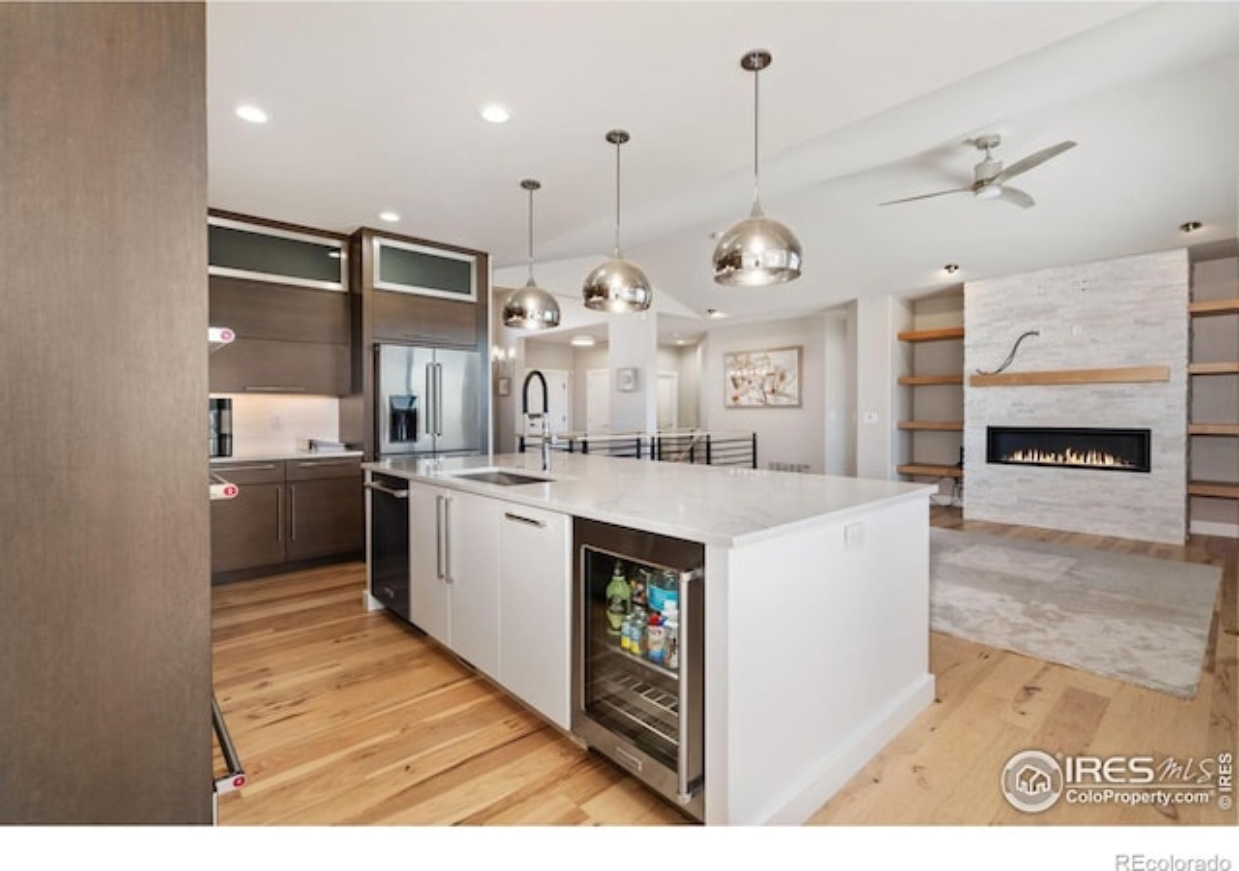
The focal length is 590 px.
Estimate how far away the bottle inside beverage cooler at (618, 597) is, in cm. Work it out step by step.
Edge pixels: (618, 559), (615, 635)
True size ~ 24.2 cm
Apparent size = sqrt((618 - 615)**2 + (635 - 559)**2) = 76 px
Distance = focal length * true size / apparent size = 590 * 24.2 / 76 = 187.9 cm
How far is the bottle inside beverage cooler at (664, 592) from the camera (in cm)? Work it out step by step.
Edge pixels: (663, 571), (663, 612)
True size ~ 12.1 cm
Apparent size = 612 - 571 = 41 px
Distance = focal length * true size / apparent size = 590 * 12.1 / 41 = 174.1 cm
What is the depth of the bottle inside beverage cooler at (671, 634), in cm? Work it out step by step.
Edge pixels: (670, 600), (670, 668)
True size ~ 20.0 cm
Apparent size = 668 - 600 = 68 px
Distance = focal length * true size / apparent size = 590 * 20.0 / 68 = 173.5 cm
